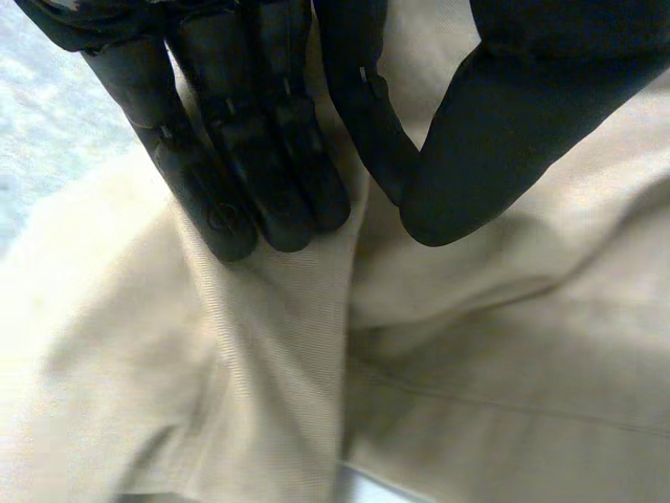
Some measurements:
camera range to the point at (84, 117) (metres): 0.523
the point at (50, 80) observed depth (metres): 0.494
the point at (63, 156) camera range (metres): 0.523
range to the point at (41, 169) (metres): 0.515
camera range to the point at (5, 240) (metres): 0.517
